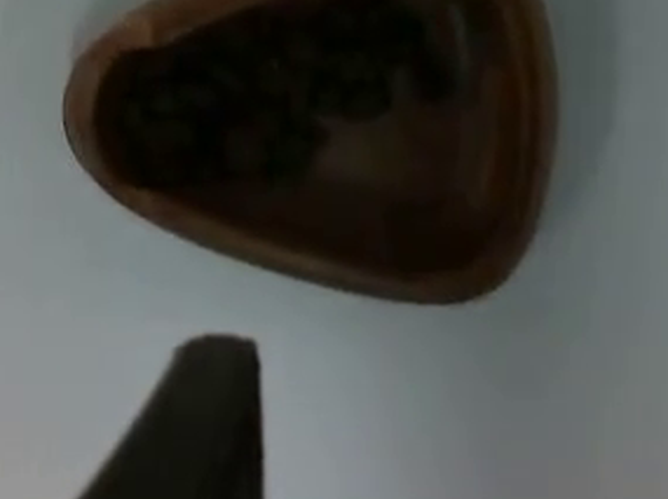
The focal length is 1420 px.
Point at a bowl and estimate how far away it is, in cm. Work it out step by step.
Position in the image: (326, 113)
Endpoints: (64, 107), (554, 107)
Apparent size = 554 - 64 = 490 px
Real size ≈ 9.6 cm
Distance = focal length · real size / apparent size = 1420 · 9.6 / 490 = 27.8 cm
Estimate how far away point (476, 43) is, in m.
0.292
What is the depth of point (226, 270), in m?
0.300
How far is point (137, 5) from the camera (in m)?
0.296
